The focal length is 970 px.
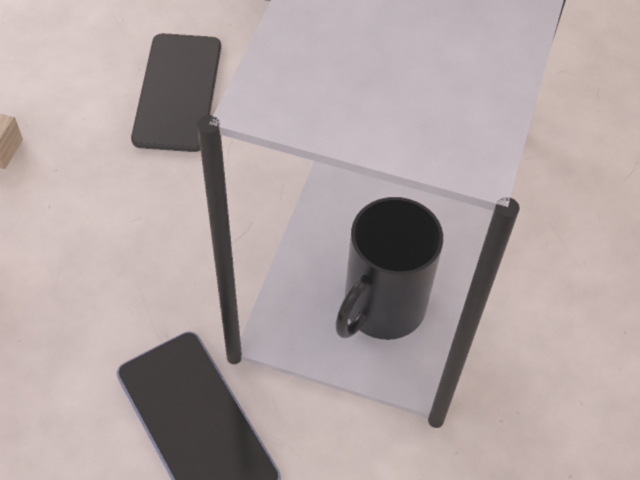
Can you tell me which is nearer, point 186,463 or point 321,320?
point 186,463

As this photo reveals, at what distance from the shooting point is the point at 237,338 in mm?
802

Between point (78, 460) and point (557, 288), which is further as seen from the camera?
point (557, 288)

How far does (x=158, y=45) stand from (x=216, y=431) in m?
0.439

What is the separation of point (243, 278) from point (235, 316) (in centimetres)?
11.9

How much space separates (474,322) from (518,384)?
20.8 cm

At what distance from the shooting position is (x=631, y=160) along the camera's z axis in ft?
3.188

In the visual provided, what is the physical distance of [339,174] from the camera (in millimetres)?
943

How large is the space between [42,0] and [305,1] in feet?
1.773

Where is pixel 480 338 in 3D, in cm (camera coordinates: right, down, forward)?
(14.2, 8.7, 86.0)

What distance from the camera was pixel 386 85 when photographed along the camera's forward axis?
23.41 inches

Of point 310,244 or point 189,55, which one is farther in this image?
point 189,55

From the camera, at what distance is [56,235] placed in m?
0.906

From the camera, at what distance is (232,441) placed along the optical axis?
2.604 ft

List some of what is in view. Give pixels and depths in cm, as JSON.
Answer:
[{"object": "phone", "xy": [176, 91], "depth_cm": 99.4}]

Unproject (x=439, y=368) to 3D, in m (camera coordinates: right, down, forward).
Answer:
(0.103, 0.111, 0.835)

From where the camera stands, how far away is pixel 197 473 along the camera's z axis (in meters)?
0.778

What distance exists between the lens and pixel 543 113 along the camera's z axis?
1.002 m
